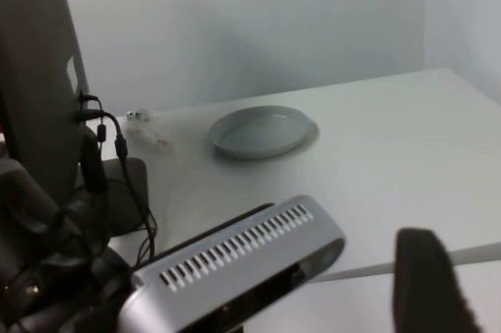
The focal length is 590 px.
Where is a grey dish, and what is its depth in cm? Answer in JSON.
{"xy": [262, 132], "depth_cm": 95.5}
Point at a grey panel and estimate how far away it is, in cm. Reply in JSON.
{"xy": [28, 58], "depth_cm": 58.3}
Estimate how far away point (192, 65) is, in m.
1.20
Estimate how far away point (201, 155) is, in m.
0.91
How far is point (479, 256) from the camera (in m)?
0.64
